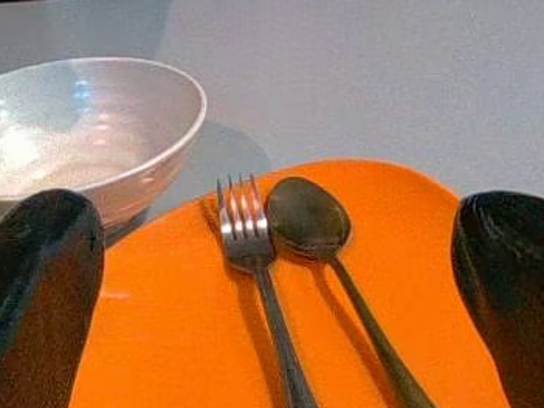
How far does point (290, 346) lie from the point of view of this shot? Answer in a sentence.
Measured from the camera, point (290, 346) is 25.0 cm away.
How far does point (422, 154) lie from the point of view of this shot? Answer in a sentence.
Measured from the camera, point (422, 154) is 37.7 cm away.
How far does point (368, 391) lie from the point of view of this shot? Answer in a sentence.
Measured from the camera, point (368, 391) is 23.7 cm away.
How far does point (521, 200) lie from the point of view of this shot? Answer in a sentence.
Measured from the camera, point (521, 200) is 9.1 cm away.
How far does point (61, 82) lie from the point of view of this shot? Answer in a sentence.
Measured from the camera, point (61, 82) is 37.2 cm away.
